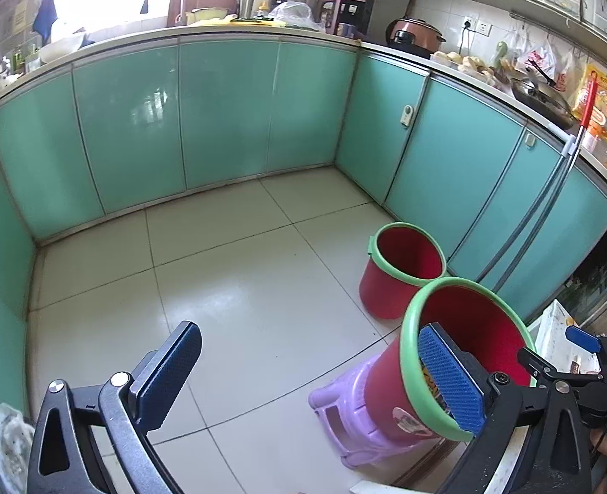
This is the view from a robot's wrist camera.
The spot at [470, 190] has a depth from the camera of 80.3 centimeters.
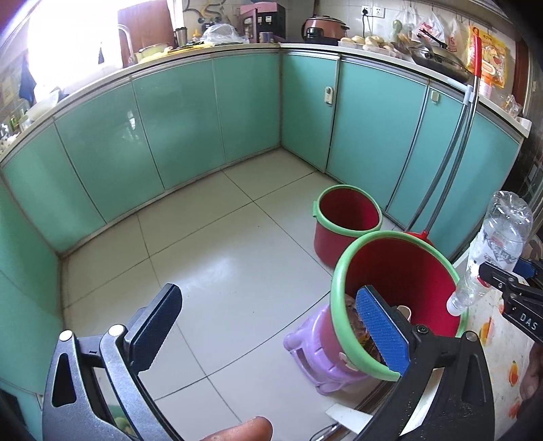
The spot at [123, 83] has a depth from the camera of 58.5 centimeters.
